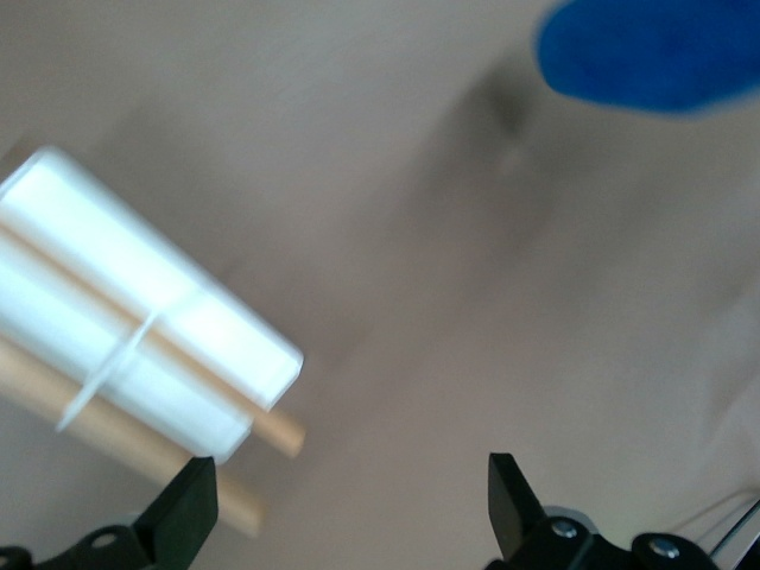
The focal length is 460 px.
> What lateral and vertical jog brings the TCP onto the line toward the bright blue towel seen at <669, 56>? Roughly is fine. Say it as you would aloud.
one hundred eighty-two millimetres to the right; one hundred ninety-three millimetres up
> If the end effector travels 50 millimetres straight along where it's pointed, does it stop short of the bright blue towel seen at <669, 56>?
yep
